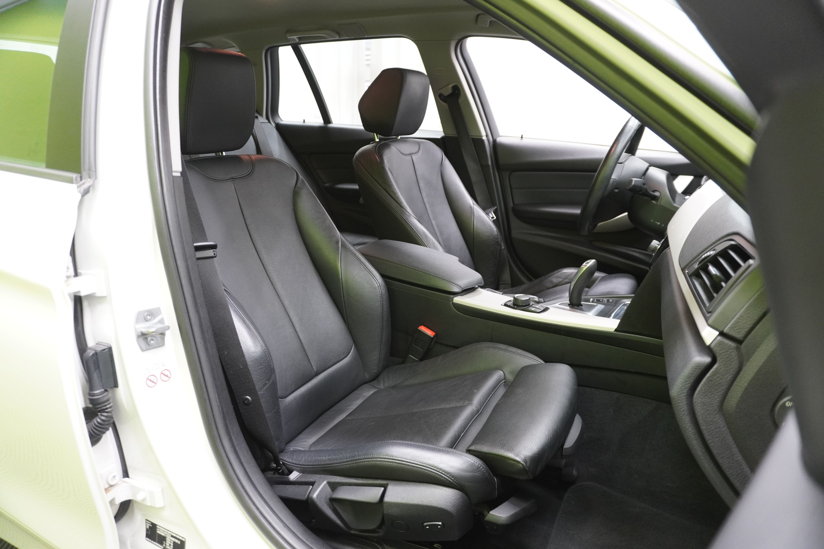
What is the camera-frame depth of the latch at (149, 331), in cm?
78.5
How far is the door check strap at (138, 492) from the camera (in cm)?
84.0
